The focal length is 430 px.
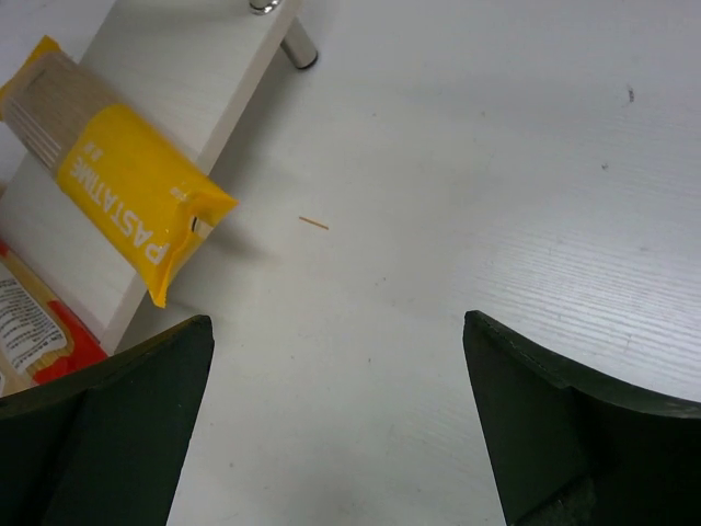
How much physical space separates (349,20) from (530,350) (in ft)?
1.232

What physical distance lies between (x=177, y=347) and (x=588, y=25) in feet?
1.155

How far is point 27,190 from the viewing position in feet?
1.219

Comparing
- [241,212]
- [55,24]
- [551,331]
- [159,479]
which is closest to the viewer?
[159,479]

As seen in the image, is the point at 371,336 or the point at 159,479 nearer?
the point at 159,479

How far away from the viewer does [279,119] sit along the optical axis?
0.385 meters

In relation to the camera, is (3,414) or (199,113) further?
(199,113)

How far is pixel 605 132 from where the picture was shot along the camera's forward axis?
0.943 feet

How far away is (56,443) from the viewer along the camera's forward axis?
0.071 metres

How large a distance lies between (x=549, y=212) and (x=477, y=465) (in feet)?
0.553

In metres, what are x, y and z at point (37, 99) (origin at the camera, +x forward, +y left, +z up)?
(0.363, 0.267, 0.142)

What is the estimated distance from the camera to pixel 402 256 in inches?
12.36

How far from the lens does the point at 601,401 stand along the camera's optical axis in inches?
2.82

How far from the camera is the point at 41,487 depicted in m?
0.067

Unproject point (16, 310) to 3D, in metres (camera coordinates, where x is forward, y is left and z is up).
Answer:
(0.292, 0.229, -0.030)

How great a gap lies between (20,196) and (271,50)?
0.254 metres

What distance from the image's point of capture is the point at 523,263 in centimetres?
28.4
